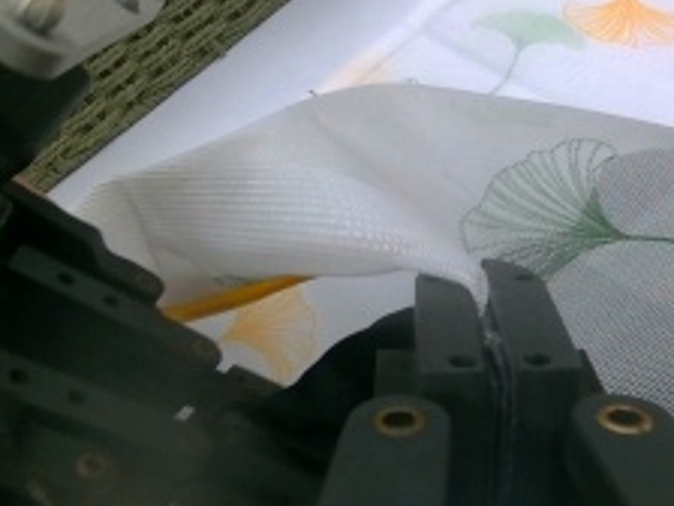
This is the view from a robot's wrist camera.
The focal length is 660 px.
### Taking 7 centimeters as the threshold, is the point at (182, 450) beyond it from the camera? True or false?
True

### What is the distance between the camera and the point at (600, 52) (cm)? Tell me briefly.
27.8 centimeters or so.

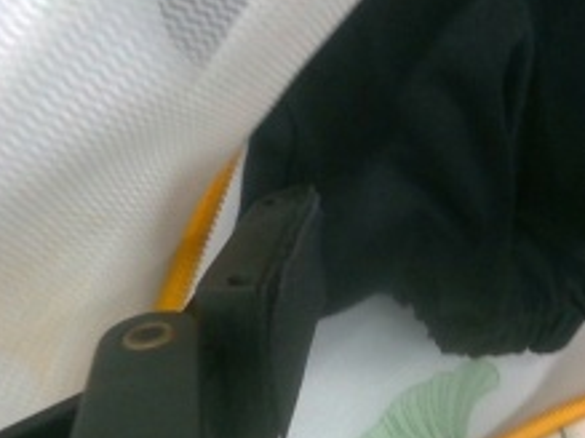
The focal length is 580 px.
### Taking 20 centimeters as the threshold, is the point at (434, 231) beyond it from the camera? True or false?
False

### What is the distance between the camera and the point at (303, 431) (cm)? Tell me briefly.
14.4 centimeters or so.

